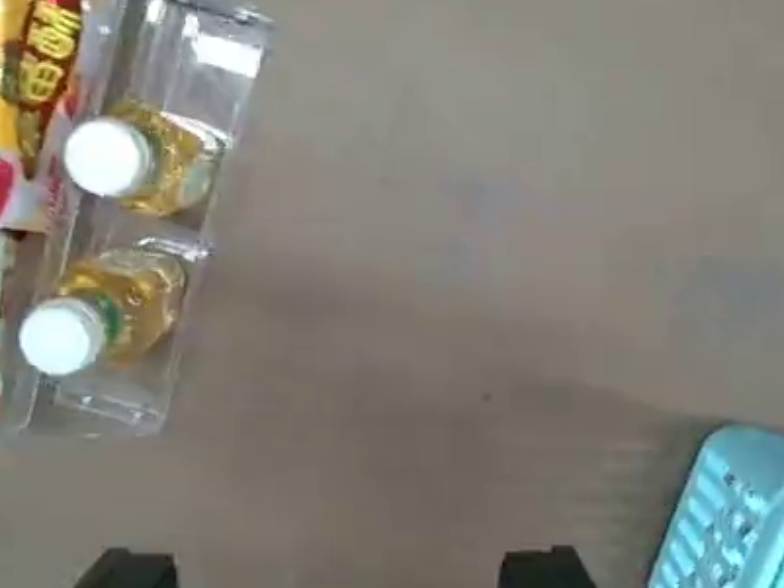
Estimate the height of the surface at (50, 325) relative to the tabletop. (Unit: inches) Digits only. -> 6.3
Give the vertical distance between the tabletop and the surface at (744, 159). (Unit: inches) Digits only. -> 0.0
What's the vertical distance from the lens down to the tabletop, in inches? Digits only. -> 22.1
